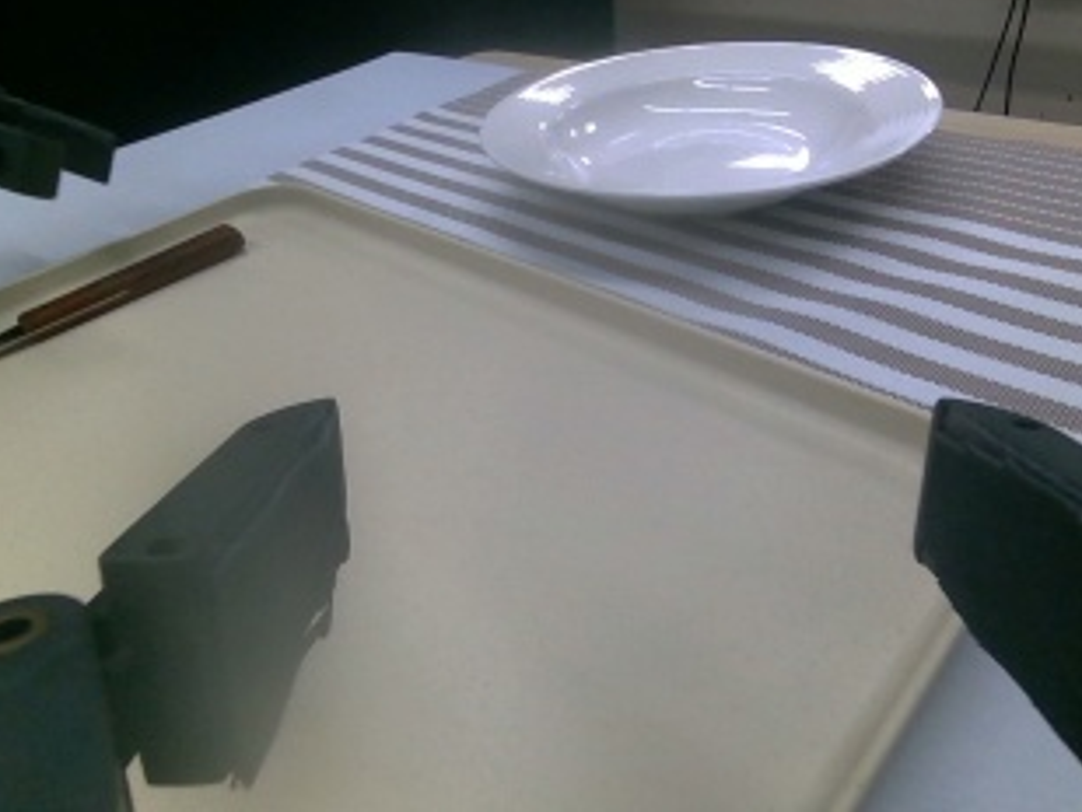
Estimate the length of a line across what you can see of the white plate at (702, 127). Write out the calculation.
Actual size: about 19.9 cm
Edge pixels: (484, 127), (933, 127)
Size in pixels = 933 - 484 = 449 px
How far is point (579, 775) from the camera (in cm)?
14.8
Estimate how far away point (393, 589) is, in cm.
19.1
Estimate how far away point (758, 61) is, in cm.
42.1
